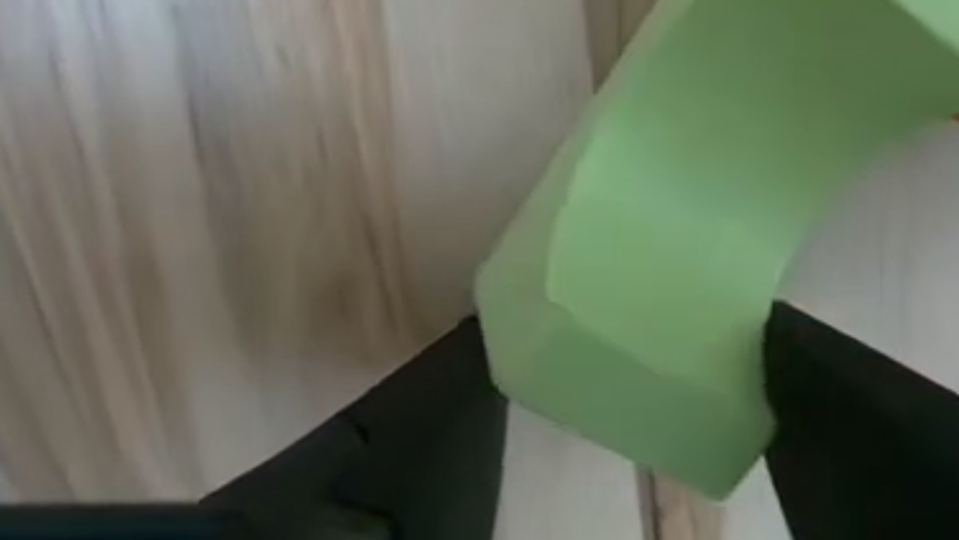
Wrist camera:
Query: Nudging the curved yellow-green block seen at column 748, row 216 so it sits further from the image's vertical centre line means moving it which way, right or left?
Result: Right.
Query: Which way should the curved yellow-green block seen at column 748, row 216 slide to get farther from the centre of the photo, left or right?
Result: Right.
